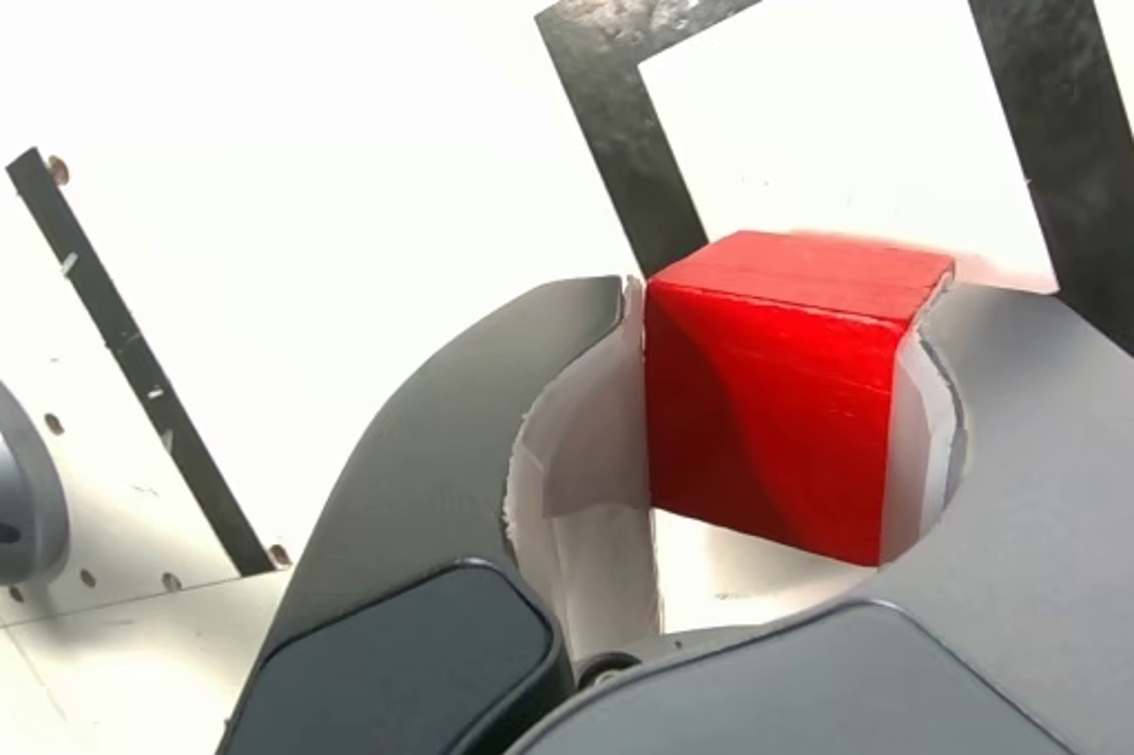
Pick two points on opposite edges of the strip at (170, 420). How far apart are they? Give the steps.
Actual span ≈ 15.0 cm
Opposite edges: (20, 157), (257, 572)
Span in the image = √((257 − 20)² + (572 − 157)²) = 478 px
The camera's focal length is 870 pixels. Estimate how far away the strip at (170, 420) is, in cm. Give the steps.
Depth = focal length × actual span / span in the image = 870 × 15.0 / 478 = 27.3 cm
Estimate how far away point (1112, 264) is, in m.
0.15
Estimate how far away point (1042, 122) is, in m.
0.15
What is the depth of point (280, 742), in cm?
6.3
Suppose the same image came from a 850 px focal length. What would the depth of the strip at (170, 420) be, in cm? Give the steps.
Depth = focal length × actual span / span in the image = 850 × 15.0 / 478 = 26.7 cm
